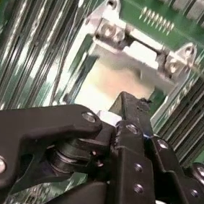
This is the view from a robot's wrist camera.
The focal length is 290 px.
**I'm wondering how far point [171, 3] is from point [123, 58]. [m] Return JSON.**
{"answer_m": 0.041}

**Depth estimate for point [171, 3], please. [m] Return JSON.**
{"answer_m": 0.165}

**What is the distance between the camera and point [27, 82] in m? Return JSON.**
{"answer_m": 0.189}

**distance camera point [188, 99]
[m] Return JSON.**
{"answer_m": 0.193}

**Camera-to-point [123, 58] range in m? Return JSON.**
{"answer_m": 0.175}

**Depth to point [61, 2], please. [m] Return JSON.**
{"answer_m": 0.169}

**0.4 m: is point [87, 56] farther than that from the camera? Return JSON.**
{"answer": false}

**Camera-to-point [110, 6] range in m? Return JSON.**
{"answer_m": 0.171}

